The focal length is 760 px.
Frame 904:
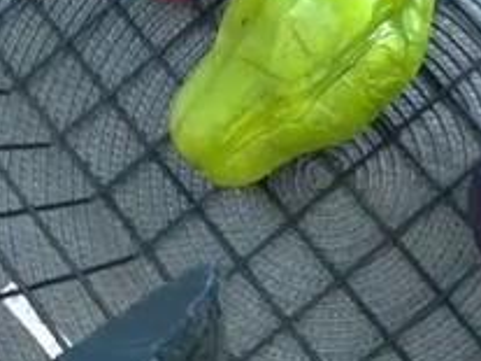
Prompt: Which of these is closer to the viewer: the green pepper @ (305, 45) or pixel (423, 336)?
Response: The green pepper @ (305, 45)

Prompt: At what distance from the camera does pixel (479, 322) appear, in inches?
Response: 10.8 in

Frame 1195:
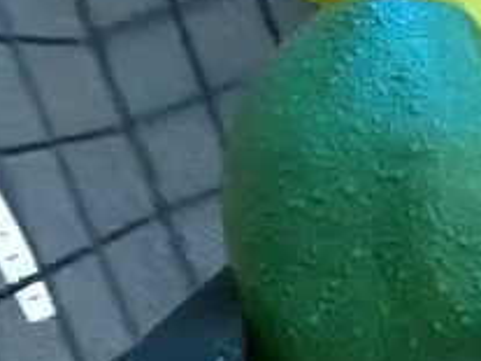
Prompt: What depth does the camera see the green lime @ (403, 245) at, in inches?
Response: 3.2 in

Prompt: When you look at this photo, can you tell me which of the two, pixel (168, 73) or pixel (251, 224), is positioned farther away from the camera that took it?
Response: Pixel (168, 73)

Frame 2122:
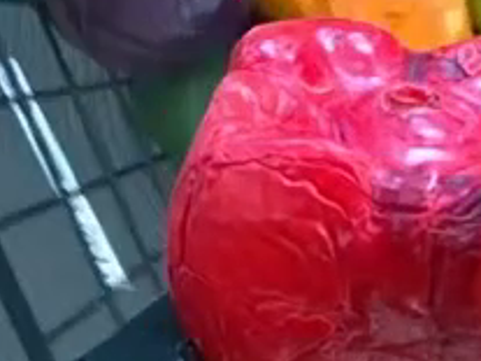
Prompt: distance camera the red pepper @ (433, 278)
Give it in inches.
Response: 2.8 in

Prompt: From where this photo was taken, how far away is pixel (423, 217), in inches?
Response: 2.8 in

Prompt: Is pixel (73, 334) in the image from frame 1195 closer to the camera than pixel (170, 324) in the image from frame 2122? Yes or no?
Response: No

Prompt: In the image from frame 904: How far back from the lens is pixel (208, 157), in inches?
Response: 10.3 in

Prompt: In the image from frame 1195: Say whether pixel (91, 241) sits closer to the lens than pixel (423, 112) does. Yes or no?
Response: No

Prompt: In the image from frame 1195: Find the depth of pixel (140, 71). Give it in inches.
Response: 9.3 in

